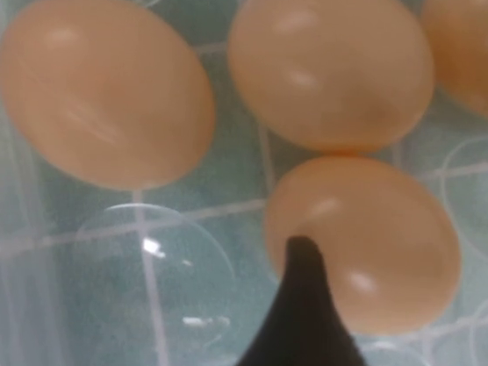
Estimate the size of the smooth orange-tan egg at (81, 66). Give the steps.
Physical span: about 5.4 cm
Endpoints: (25, 10), (187, 172)
Apparent span = sqrt((187 - 25)^2 + (172 - 10)^2) = 229 px
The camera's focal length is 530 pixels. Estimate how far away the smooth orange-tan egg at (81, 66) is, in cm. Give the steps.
Depth = focal length * physical span / apparent span = 530 * 5.4 / 229 = 12.5 cm
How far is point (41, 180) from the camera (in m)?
0.156
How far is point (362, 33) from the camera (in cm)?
12.8
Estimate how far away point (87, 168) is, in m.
0.127
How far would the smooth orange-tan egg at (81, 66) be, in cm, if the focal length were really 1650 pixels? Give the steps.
Depth = focal length * physical span / apparent span = 1650 * 5.4 / 229 = 38.9 cm
